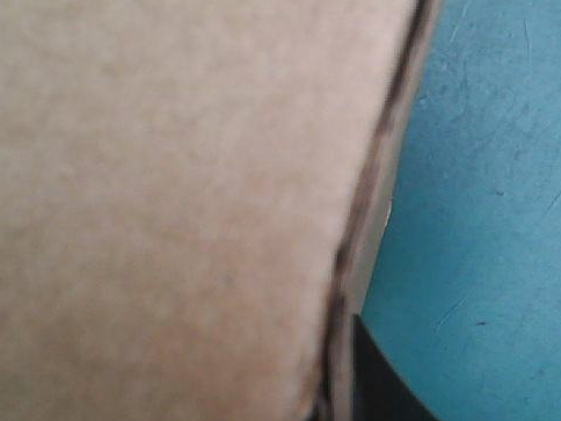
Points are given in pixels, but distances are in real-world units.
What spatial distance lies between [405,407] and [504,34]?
7.39 inches

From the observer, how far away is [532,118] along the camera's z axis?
226mm

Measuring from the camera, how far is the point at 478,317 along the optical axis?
9.33 inches

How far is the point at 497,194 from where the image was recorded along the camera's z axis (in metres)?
0.23

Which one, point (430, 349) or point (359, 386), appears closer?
point (359, 386)

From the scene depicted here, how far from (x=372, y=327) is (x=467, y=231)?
2.27 inches

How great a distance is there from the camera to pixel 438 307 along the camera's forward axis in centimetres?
24.0

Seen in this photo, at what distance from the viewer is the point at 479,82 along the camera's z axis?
22.9cm

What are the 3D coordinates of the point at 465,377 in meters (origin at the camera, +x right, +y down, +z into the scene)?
(0.078, 0.071, 0.240)

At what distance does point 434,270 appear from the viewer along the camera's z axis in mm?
239

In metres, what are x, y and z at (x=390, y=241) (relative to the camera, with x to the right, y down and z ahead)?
(0.047, 0.013, 0.242)

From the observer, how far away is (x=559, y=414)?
0.767ft

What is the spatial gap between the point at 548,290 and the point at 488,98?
82 millimetres

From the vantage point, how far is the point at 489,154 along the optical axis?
0.23m

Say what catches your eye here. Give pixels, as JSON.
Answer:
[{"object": "board", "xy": [148, 211]}]

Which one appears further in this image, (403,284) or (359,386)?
(403,284)

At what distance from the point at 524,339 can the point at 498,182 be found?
0.215 ft
